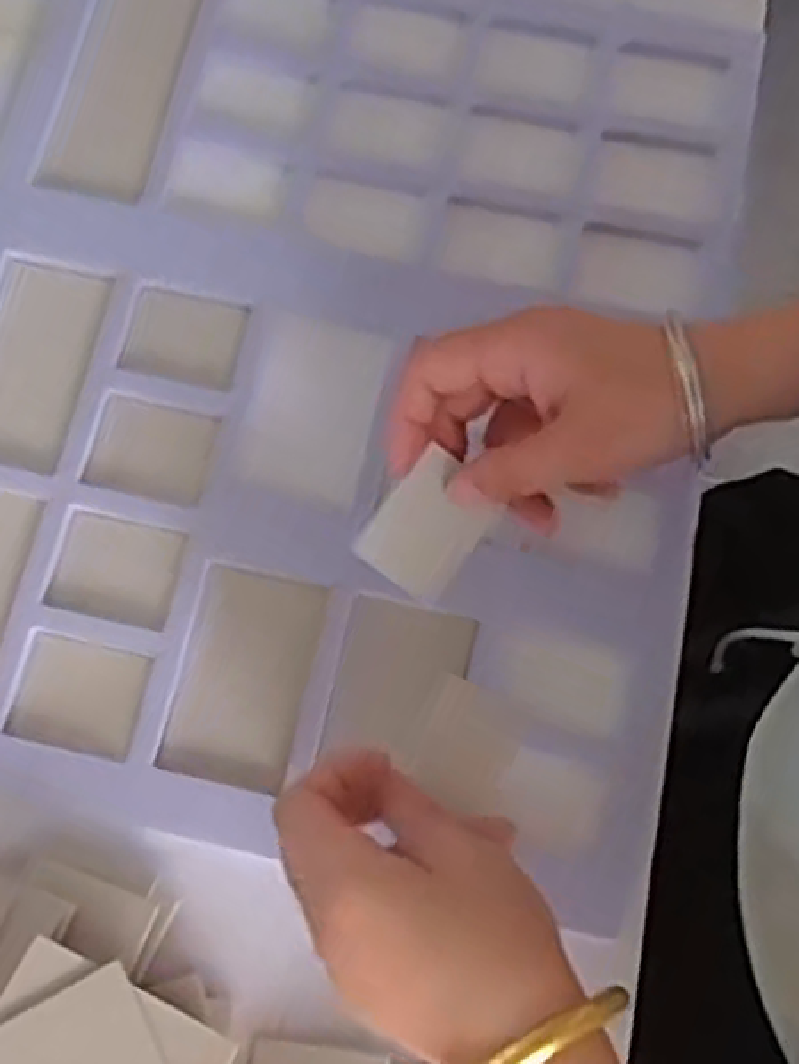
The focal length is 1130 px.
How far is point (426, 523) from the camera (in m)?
0.437
